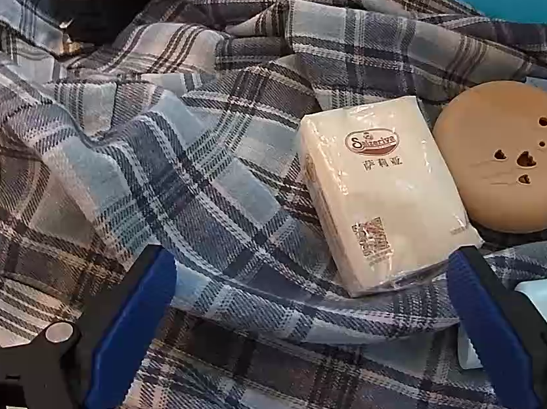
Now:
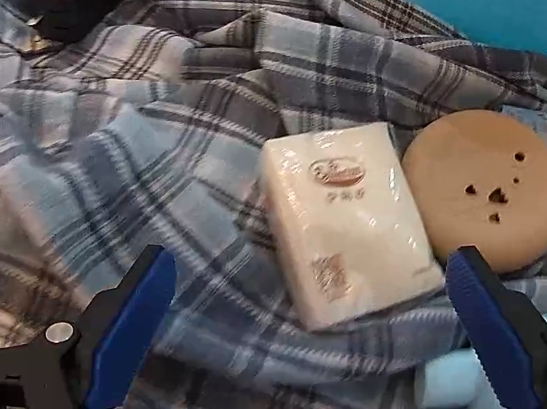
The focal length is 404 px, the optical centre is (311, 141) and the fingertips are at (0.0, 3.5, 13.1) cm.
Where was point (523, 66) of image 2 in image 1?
[540, 39]
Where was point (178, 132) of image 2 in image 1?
[217, 116]
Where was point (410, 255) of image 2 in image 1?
[447, 216]
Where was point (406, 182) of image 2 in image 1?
[437, 149]
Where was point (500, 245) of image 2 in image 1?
[531, 205]
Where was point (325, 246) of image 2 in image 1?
[365, 212]
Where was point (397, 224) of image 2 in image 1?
[432, 188]
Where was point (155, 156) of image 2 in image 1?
[197, 138]
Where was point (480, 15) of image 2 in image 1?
out of view
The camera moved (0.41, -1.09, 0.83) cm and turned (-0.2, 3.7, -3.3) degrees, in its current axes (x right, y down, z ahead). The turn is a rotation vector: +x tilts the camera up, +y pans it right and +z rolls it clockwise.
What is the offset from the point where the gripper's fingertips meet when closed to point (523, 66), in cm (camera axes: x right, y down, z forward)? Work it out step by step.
Same point in image 1: (540, 39)
Lens distortion: too large to triangulate
Estimated depth ~ 19.6 cm
Right of the camera ~ 11.5 cm
Down from the camera ~ -4.1 cm
Offset = (right, down, depth) - fingertips = (11.5, -4.1, 19.6) - (0.0, 3.5, 13.1) = (11.5, -7.6, 6.5) cm
Would closing now pinch that exact spot? no
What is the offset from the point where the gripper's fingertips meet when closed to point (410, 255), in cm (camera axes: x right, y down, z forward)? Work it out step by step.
Same point in image 1: (447, 216)
Lens distortion: small
With the camera's turn undone = (447, 216) rotated by (0.2, -3.7, 3.3) degrees = (414, 220)
Shift in y = 220 - 255 = -35 px
Pixels from centre = 220 - 141 = 79 px
Depth = (focal length * move down - pixels from centre * move ahead) / shift = (404 * (-1.09) - 79 * 0.83) / (-35) = (-440.36 - 65.57) / (-35) = -505.93 / (-35) = 14.5 cm
Right of the camera ~ 3.7 cm
Down from the camera ~ 4.3 cm
Offset = (right, down, depth) - fingertips = (3.7, 4.3, 14.5) - (0.0, 3.5, 13.1) = (3.7, 0.8, 1.4) cm
Would closing now pinch that exact spot? maybe
